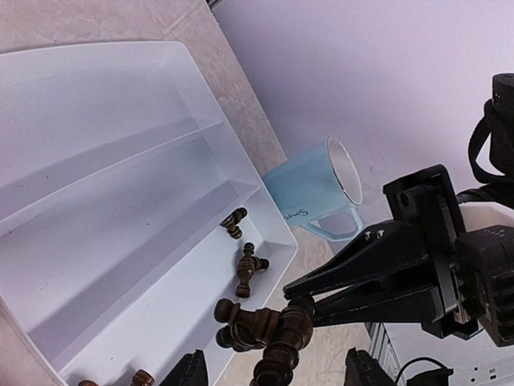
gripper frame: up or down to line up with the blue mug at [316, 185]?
down
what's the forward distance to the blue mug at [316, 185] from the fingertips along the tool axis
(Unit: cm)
23.4
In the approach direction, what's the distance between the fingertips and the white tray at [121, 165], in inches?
6.4
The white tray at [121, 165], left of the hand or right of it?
left
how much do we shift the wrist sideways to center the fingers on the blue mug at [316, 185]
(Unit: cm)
right by 4.6
